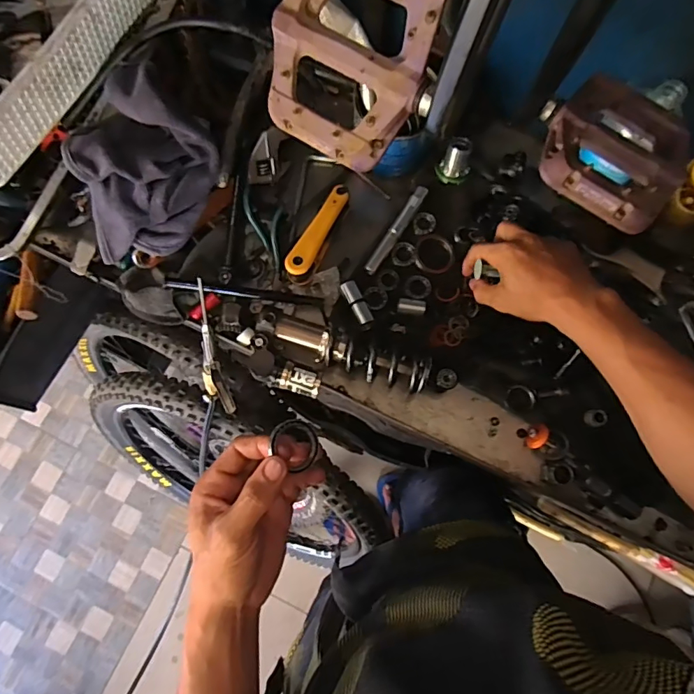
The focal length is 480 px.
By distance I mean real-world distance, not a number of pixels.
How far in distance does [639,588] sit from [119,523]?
143.4 cm

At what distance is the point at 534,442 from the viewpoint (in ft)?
1.758

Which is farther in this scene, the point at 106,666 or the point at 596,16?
the point at 106,666

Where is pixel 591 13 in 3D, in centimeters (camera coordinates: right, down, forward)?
(12.6, -17.2, 25.1)

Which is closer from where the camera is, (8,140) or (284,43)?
(284,43)

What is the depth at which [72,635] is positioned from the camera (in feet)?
4.144

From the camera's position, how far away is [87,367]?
1117mm

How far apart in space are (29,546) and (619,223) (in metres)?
1.574

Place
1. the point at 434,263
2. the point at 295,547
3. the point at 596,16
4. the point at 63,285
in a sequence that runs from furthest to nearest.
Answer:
1. the point at 295,547
2. the point at 63,285
3. the point at 434,263
4. the point at 596,16

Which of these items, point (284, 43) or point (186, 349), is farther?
point (186, 349)

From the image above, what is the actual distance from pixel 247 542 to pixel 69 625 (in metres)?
1.291

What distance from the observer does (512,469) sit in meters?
0.542

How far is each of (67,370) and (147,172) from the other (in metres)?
1.183

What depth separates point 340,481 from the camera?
79.8 centimetres

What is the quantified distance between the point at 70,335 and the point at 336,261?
1.685 feet

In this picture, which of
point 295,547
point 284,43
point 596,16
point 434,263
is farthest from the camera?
point 295,547

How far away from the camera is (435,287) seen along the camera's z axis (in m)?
0.597

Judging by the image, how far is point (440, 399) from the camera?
1.859ft

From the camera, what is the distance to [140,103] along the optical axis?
0.484 metres

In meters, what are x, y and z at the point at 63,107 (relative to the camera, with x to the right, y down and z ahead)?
(-0.306, -0.257, 0.520)

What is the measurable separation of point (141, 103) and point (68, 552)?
1273mm

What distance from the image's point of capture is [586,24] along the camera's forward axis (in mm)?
258

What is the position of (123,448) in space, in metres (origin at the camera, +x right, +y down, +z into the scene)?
(-0.540, 0.245, 1.151)
